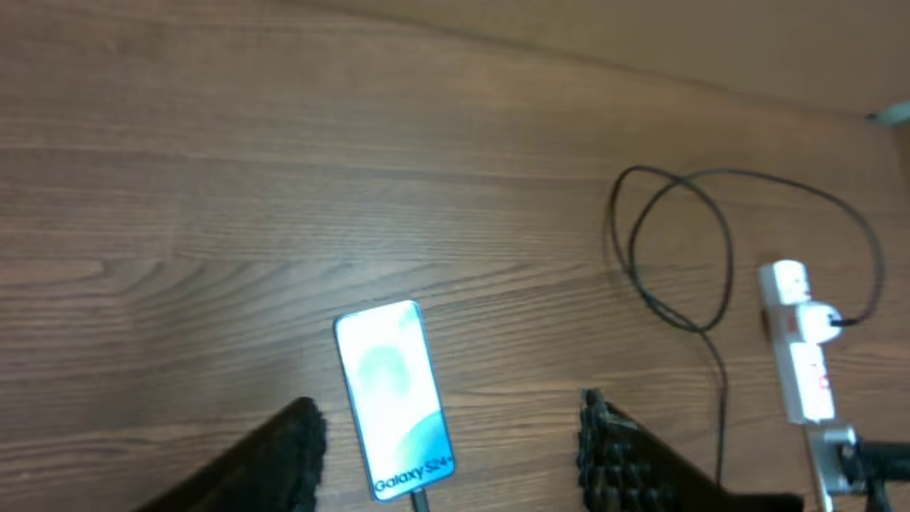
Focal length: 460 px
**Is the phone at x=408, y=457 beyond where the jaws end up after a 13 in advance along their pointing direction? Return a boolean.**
False

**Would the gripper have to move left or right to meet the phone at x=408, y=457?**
Left

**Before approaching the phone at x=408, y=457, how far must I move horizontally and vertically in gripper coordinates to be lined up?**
Left: 1.6 in and down: 10.1 in

